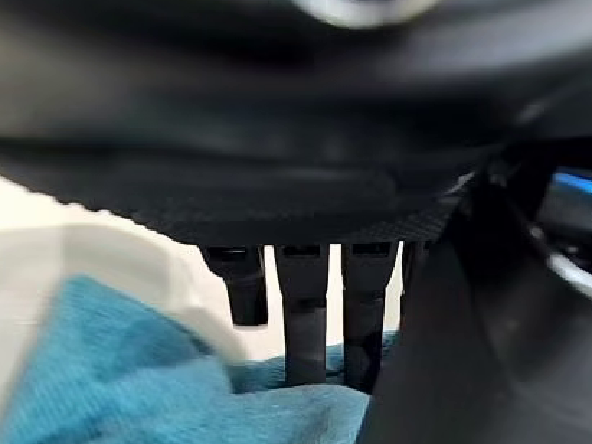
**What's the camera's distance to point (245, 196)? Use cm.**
6.9 cm.

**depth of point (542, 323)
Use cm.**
Point (542, 323) sits about 4.9 cm away.

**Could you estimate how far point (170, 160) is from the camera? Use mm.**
The depth is 61 mm.

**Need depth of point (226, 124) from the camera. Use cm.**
Approximately 5.6 cm.

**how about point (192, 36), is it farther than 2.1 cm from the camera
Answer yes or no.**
Yes.

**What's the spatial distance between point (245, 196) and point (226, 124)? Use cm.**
My estimate is 1.5 cm.

